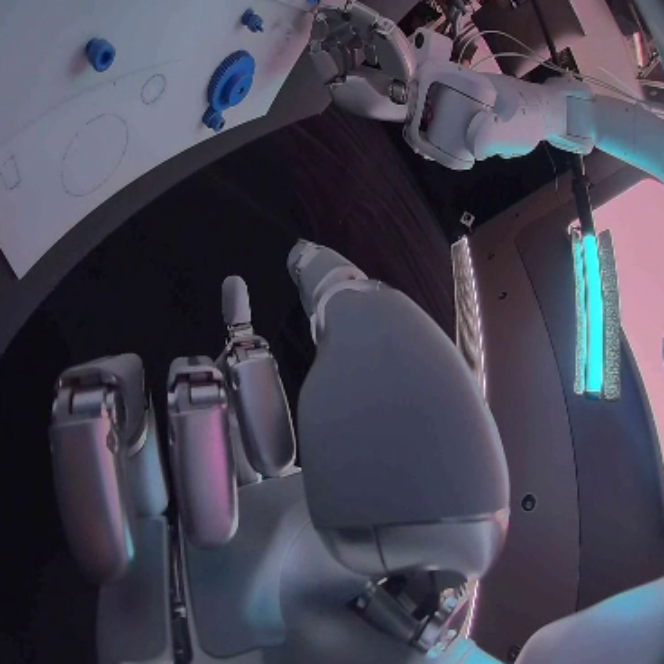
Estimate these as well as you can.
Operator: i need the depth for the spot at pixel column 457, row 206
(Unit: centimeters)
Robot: 262.8 cm
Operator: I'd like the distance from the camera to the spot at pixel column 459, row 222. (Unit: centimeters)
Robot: 277.5 cm
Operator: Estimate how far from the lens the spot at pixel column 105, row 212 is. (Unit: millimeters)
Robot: 171 mm
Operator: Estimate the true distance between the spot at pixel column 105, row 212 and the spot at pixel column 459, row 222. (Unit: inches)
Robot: 132.1 in
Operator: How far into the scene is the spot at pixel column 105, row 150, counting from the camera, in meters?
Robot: 0.119 m
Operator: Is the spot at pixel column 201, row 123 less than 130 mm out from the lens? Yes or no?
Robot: no
